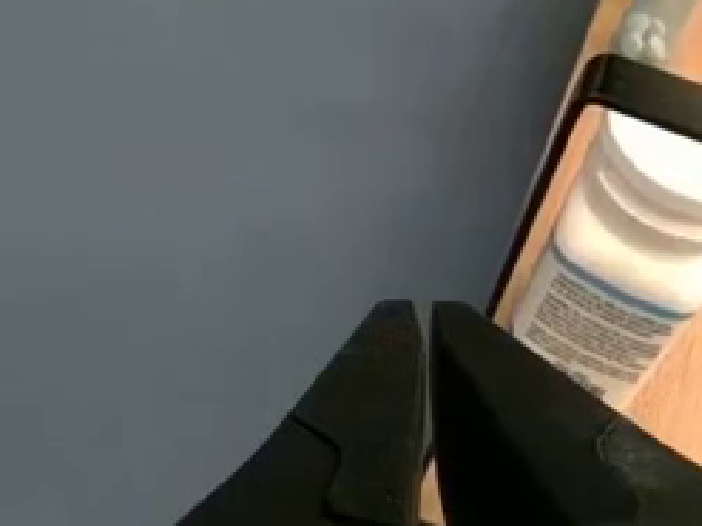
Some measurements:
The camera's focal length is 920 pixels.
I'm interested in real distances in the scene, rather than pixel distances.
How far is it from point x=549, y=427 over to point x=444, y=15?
382 millimeters

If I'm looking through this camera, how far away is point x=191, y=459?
272 millimeters

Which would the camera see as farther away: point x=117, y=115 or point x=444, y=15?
point x=444, y=15

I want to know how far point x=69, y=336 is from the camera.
292 millimeters

